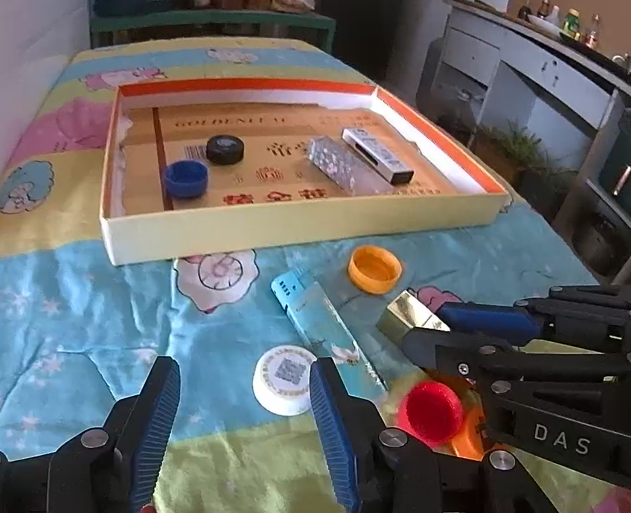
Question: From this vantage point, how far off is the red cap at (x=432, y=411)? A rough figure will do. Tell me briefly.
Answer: Approximately 16 centimeters.

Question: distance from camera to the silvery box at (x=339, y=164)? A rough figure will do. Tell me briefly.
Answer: It's roughly 28 centimeters from the lens.

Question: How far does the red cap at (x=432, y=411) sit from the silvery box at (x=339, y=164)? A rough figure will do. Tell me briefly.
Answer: I'd say 19 centimeters.

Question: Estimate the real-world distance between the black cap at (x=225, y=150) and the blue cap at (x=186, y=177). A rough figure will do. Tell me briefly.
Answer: Roughly 4 centimeters.

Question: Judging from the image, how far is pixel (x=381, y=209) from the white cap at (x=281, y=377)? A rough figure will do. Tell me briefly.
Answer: 13 centimeters

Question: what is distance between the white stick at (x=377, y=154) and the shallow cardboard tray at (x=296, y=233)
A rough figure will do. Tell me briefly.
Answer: roughly 14 centimeters

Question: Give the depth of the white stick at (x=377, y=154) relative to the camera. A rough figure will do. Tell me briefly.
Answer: It's 31 centimeters away.

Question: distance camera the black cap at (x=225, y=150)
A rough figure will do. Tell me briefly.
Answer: I'd estimate 27 centimeters.

